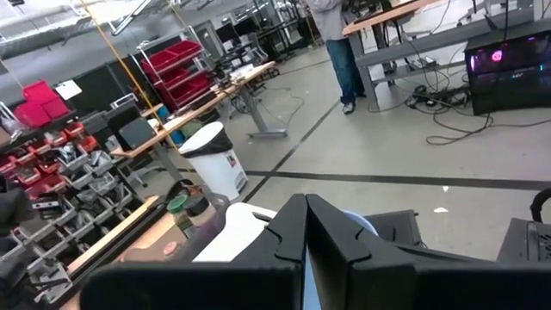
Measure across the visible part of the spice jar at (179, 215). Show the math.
Physical size ~ 7.2 cm
Opposite edges: (176, 197), (183, 233)
Apparent size = sqrt((183 - 176)**2 + (233 - 197)**2) = 37 px
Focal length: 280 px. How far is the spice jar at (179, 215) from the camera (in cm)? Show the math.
Depth = focal length * physical size / apparent size = 280 * 7.2 / 37 = 54.5 cm
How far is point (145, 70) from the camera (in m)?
4.595
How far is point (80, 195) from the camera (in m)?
2.015
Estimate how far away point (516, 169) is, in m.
1.445
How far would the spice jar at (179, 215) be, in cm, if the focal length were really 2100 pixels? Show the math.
Depth = focal length * physical size / apparent size = 2100 * 7.2 / 37 = 408.6 cm
